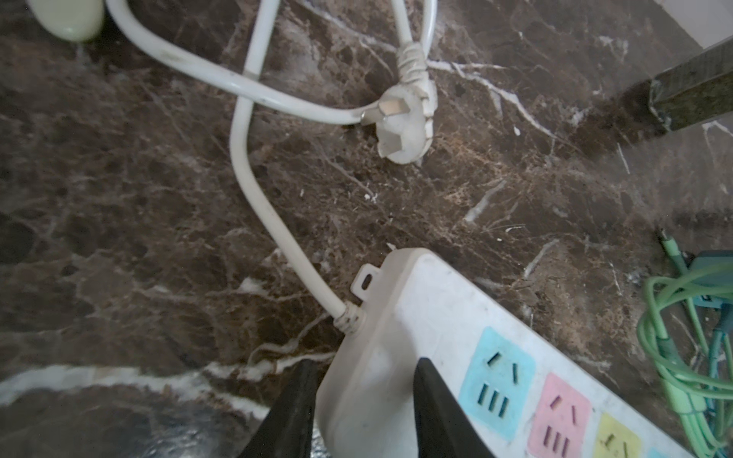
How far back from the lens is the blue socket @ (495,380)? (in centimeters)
It's roughly 10.9 cm from the lens.

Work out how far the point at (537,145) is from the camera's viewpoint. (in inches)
It's roughly 7.1 in from the lens.

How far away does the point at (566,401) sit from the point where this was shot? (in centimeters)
12.1 cm or so.

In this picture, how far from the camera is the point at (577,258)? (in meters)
About 0.180 m.

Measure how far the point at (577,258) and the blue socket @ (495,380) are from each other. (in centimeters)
Approximately 12.5 cm.

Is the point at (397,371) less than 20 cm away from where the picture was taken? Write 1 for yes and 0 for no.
1

